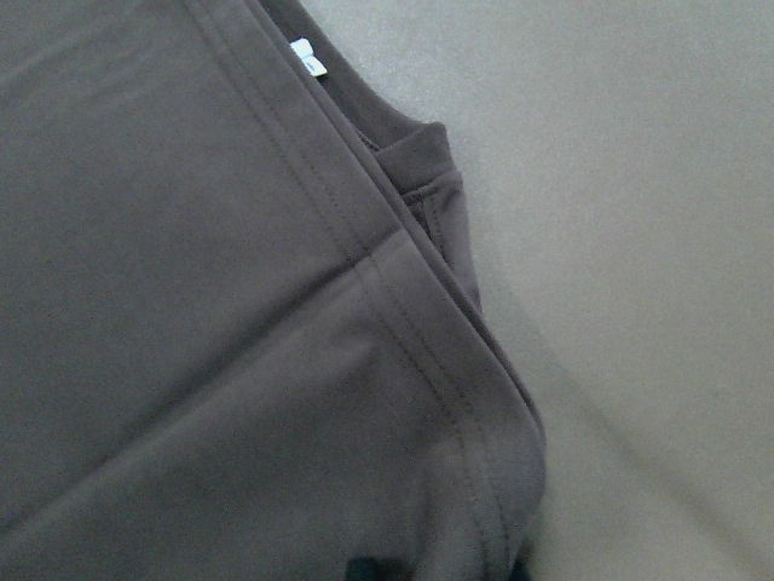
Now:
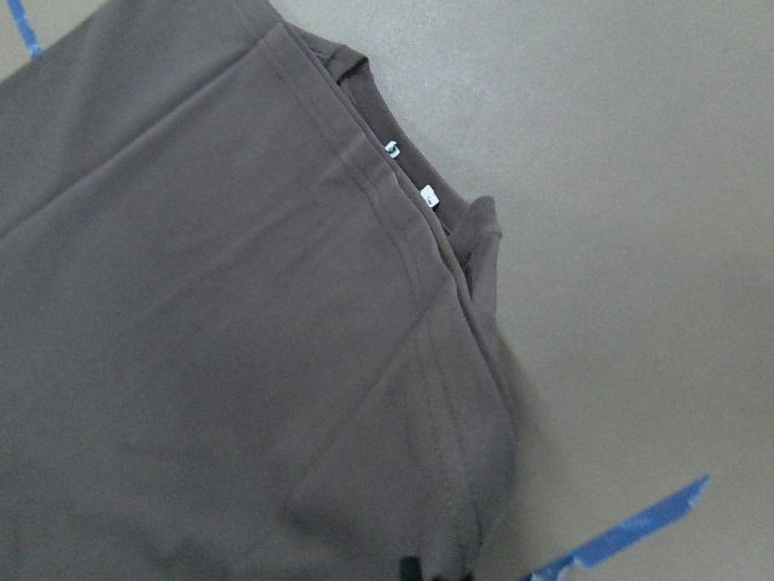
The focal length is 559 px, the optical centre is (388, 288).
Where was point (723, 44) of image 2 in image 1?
out of view
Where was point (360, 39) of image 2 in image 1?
out of view
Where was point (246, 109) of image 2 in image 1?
out of view
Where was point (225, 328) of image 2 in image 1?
out of view
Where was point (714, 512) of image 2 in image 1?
out of view
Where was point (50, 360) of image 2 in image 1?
out of view
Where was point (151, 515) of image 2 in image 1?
out of view
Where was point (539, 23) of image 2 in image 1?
out of view
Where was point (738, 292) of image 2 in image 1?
out of view
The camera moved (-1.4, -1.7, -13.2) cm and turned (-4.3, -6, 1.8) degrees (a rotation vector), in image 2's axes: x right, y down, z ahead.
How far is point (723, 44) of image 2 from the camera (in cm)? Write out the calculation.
Match in image 1: out of view, so can't triangulate
Depth ≈ 31.0 cm
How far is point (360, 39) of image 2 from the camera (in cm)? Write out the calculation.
Match in image 1: out of view, so can't triangulate
Depth ≈ 35.9 cm
